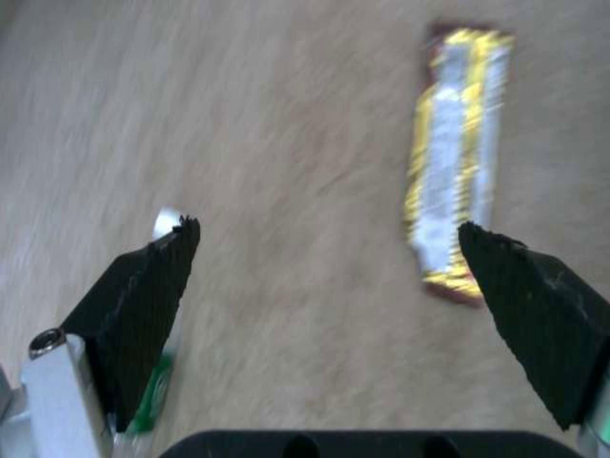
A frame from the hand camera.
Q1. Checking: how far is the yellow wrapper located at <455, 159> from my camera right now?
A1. approx. 29.4 cm

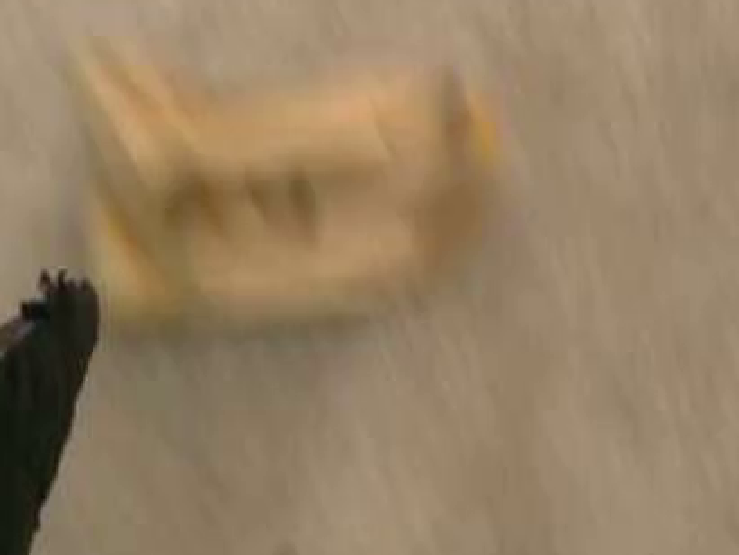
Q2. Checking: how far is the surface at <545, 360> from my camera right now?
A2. approx. 38.7 cm

